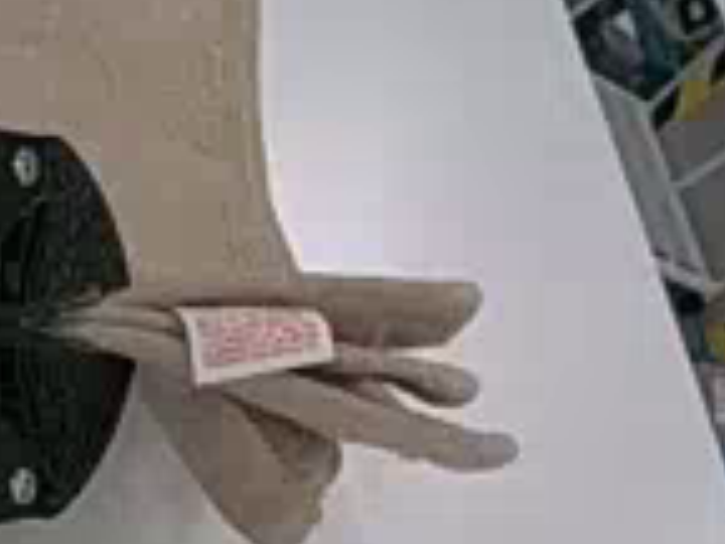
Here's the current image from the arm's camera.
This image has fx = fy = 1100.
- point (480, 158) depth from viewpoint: 0.487m
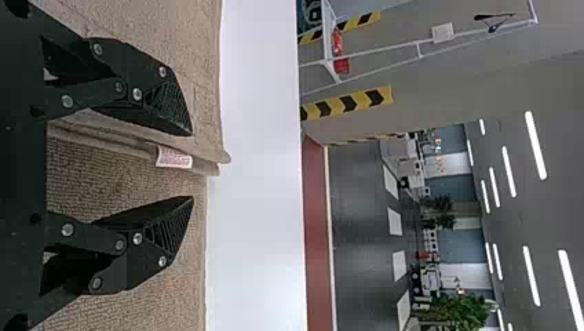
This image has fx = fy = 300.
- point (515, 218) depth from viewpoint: 7.506m
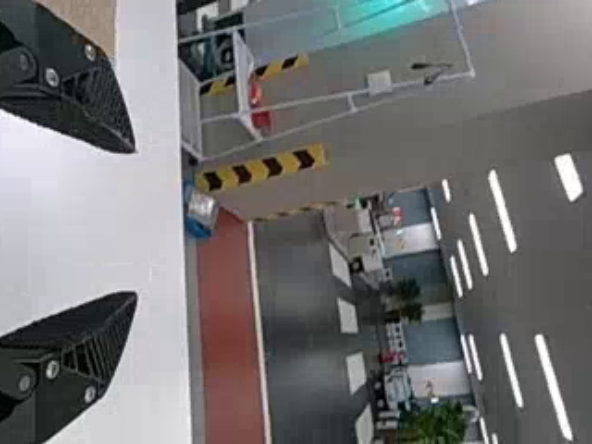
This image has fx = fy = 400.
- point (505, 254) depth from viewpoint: 6.607m
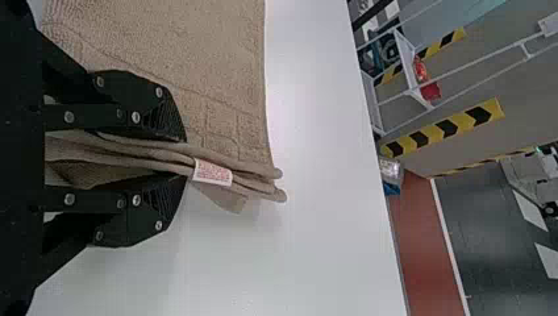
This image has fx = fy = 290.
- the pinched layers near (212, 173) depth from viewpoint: 0.219m
